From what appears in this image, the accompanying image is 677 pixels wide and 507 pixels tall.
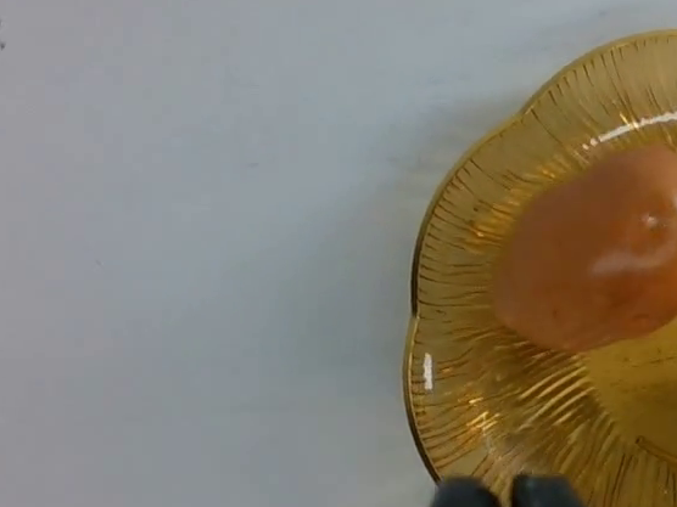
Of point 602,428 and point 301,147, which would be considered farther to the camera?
point 301,147

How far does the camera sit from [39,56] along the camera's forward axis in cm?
53.9

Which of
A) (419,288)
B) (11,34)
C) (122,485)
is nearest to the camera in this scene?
(419,288)

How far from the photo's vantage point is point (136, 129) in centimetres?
51.8

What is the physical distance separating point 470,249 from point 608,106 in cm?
8.2

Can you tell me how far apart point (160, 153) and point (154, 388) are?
107 millimetres

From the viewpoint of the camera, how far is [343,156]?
1.615 ft

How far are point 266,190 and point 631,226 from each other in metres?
0.175

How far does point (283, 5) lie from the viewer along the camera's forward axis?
519mm

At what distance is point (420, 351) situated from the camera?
424mm

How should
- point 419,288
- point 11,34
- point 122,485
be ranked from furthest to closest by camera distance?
point 11,34 > point 122,485 > point 419,288

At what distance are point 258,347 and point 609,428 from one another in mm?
152

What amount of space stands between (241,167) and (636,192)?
18.8cm

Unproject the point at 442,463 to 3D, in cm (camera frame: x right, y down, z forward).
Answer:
(3.9, 7.9, 40.9)

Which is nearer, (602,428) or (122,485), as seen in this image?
(602,428)

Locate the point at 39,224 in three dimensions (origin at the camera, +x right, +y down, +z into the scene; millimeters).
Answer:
(-132, -13, 515)

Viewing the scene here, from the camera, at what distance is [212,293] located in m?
0.488

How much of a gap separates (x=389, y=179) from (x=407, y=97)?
1.53 inches

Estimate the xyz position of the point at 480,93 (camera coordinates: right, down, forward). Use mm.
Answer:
(63, -72, 486)

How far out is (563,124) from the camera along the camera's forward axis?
441 millimetres

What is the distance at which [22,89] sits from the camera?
53.6 centimetres

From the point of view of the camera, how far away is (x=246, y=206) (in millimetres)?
496
